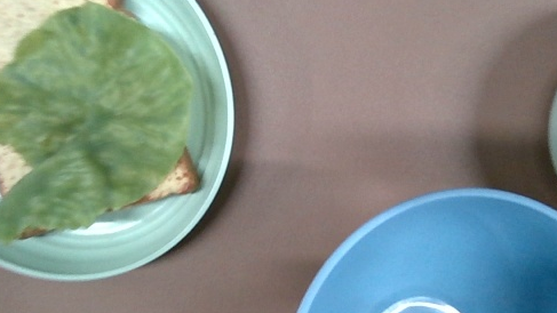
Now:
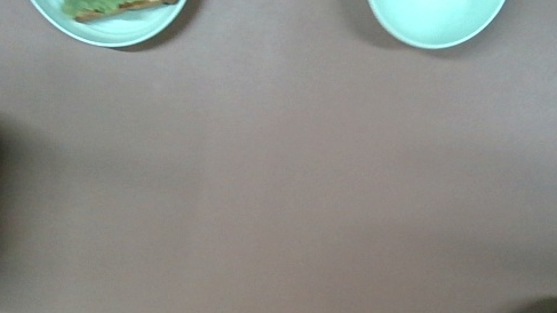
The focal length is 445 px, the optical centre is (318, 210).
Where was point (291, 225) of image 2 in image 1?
out of view
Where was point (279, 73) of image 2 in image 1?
hidden
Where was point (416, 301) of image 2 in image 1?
out of view
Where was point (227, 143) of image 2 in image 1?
out of view
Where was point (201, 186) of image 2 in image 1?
out of view
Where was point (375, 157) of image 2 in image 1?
out of view
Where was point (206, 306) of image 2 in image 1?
out of view
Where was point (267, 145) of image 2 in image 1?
out of view
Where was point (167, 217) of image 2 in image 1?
out of view
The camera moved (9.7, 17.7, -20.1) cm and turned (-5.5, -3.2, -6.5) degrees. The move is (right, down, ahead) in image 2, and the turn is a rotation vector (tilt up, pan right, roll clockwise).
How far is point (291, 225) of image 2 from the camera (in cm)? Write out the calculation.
In image 1: out of view, so can't triangulate
Depth ≈ 54.6 cm
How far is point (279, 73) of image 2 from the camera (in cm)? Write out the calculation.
In image 1: hidden, so can't triangulate
Depth ≈ 49.5 cm
